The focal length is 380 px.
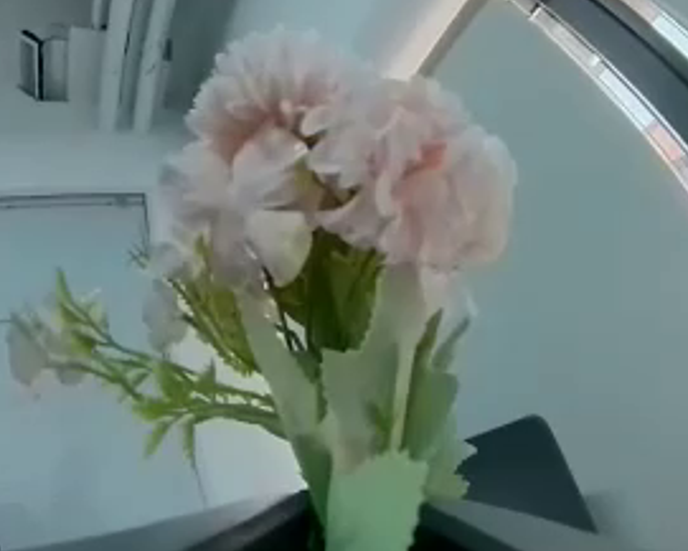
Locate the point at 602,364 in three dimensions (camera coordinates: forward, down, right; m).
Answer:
(0.478, 0.126, 0.376)

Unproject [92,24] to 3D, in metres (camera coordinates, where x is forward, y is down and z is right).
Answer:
(1.449, -1.164, -1.160)

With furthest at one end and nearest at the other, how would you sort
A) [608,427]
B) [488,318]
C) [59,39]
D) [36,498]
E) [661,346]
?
[59,39] → [36,498] → [488,318] → [608,427] → [661,346]

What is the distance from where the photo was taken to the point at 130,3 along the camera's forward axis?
48.41 inches

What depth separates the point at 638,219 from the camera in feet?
1.433

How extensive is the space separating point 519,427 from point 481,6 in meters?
0.736

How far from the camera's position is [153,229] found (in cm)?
152.2

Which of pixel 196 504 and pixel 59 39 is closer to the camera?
pixel 196 504

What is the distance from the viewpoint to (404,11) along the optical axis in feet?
2.262

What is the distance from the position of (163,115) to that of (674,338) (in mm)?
2231

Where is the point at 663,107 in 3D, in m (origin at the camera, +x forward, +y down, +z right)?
(0.460, -0.270, 0.487)

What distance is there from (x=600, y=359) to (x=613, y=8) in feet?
1.960

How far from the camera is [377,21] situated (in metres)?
0.698

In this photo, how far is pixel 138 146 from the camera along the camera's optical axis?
1.703m

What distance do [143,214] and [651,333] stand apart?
1726mm

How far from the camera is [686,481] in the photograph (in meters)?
0.360

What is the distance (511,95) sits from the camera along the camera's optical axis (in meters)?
0.596

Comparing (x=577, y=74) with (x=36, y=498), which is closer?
(x=577, y=74)

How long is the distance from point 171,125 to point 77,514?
1.764 metres

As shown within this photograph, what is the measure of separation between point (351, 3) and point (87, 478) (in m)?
1.418

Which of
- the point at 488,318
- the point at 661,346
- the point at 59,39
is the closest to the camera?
the point at 661,346

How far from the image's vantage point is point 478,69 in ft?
2.129

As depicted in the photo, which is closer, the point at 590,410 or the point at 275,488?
the point at 590,410
